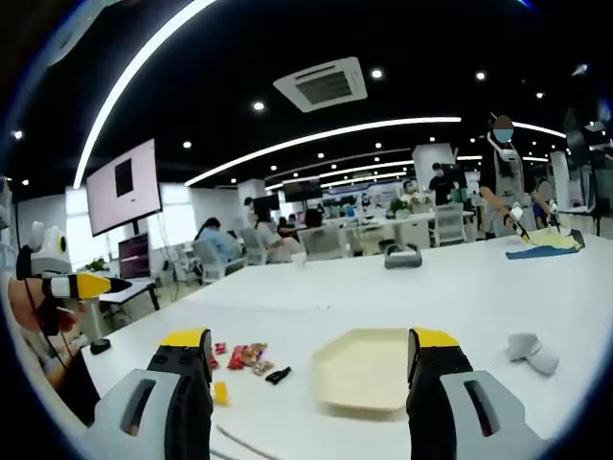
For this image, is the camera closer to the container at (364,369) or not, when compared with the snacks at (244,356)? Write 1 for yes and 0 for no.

1

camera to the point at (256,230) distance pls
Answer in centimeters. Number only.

254.1

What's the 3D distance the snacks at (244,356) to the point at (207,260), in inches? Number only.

80.7

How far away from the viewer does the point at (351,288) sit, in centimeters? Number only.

69.0

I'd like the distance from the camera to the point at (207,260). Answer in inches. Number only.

83.5

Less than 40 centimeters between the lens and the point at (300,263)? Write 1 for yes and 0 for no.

0

